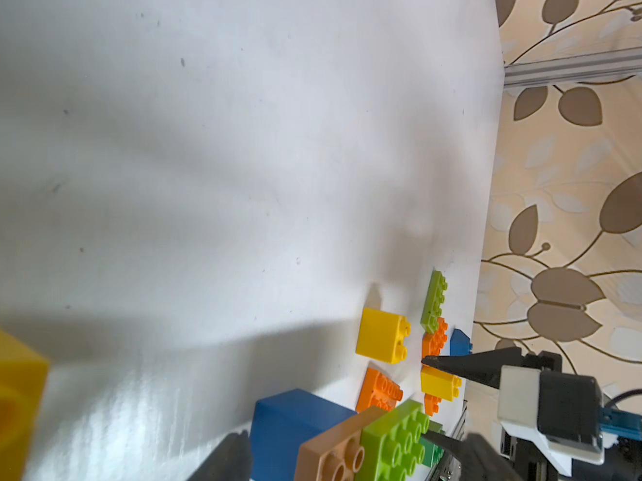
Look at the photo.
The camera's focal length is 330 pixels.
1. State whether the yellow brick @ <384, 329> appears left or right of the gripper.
right
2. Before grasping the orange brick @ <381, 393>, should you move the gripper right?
yes
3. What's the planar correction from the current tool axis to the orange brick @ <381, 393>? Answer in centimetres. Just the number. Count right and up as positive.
2.0, -11.2
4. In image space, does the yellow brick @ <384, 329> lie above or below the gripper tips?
above
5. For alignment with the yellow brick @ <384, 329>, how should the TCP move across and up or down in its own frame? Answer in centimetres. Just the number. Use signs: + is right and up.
2.0, -5.0
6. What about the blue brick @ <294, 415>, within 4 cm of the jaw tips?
no
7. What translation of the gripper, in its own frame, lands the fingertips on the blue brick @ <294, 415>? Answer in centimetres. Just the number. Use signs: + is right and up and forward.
-2.7, -3.2, 3.8
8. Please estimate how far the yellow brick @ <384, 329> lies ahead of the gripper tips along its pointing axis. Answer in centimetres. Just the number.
12.0
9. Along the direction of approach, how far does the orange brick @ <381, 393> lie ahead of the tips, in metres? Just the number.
0.124
